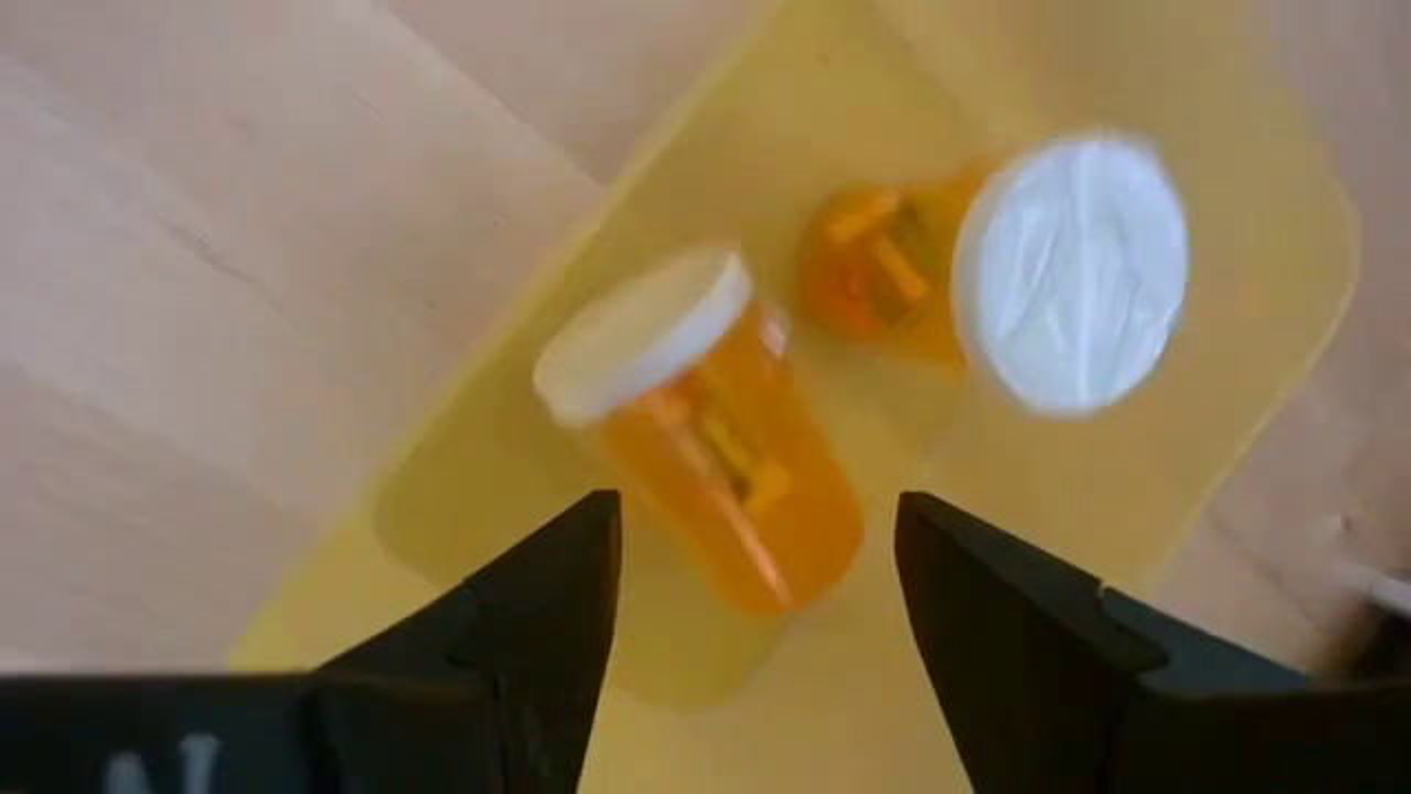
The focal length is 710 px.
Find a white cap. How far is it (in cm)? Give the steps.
Position in the image: (1070, 245)
Endpoints: (1070, 140), (1070, 415)
Span in pixels = 415 - 140 = 275 px
Actual span: about 4.4 cm
Depth = focal length * actual span / span in pixels = 710 * 4.4 / 275 = 11.4 cm
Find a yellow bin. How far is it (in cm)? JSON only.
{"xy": [869, 89], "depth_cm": 16.5}
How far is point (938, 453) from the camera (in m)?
0.19
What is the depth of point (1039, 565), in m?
0.08
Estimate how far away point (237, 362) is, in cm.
13.7
